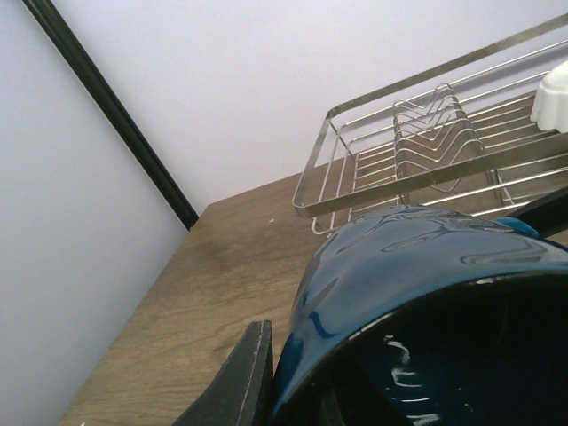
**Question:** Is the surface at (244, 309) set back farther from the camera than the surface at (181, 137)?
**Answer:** no

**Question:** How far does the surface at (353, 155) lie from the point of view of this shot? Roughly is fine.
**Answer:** 26 inches

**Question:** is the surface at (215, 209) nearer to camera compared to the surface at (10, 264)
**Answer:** no

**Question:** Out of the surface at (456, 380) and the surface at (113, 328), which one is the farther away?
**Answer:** the surface at (113, 328)

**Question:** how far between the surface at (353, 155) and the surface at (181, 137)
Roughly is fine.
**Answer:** 14 inches

